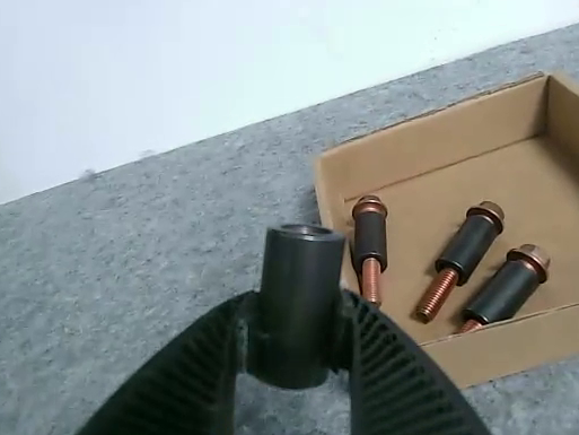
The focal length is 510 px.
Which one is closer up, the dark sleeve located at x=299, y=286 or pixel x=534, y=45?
the dark sleeve located at x=299, y=286

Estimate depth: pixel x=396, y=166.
313 mm

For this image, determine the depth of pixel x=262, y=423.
230 mm

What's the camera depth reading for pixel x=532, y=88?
289 mm

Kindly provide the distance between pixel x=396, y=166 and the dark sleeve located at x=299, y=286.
209 mm

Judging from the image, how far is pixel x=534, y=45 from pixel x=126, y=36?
328 mm

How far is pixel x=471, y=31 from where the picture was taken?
411 mm

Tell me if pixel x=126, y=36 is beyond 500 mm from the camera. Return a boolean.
false

